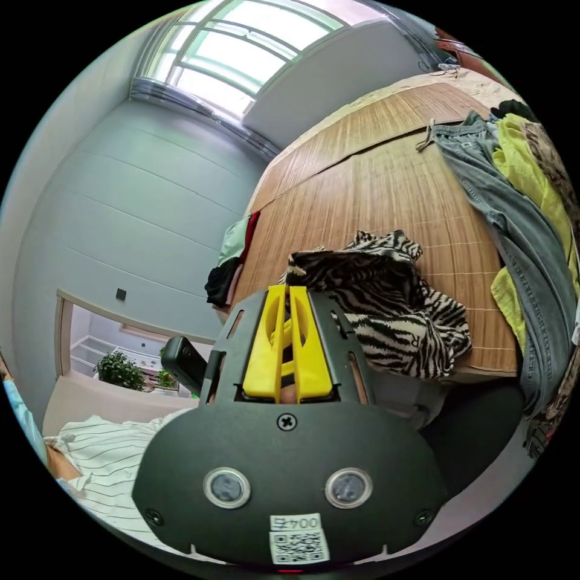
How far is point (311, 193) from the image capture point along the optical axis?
26.71 inches

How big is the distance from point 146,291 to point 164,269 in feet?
0.94

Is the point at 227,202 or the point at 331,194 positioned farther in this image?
the point at 227,202

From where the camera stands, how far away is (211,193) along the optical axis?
166.0 cm

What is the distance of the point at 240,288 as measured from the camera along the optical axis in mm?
922

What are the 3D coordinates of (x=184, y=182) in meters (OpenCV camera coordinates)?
(-1.225, -1.290, 1.444)

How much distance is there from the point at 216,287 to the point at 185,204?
1.26m

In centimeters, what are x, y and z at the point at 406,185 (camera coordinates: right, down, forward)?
(30.8, -29.6, 33.8)

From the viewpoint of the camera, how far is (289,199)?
82.1 cm

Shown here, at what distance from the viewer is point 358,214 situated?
447mm

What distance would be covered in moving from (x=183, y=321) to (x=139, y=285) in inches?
23.53

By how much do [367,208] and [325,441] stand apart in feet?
1.75

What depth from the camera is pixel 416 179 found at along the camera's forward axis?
31.9cm

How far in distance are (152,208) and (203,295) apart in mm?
1112

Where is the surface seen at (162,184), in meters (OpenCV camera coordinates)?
(-1.424, -1.217, 1.290)

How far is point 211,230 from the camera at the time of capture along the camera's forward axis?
171.3 centimetres

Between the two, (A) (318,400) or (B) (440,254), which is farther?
(B) (440,254)

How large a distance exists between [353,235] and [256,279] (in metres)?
0.50

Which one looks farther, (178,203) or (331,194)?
(178,203)

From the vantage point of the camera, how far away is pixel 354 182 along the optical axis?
49.6cm

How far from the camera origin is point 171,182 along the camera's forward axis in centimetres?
135.5

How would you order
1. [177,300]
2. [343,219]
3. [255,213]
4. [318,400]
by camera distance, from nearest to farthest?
1. [318,400]
2. [343,219]
3. [255,213]
4. [177,300]

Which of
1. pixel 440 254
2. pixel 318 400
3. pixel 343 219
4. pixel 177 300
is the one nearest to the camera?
pixel 318 400
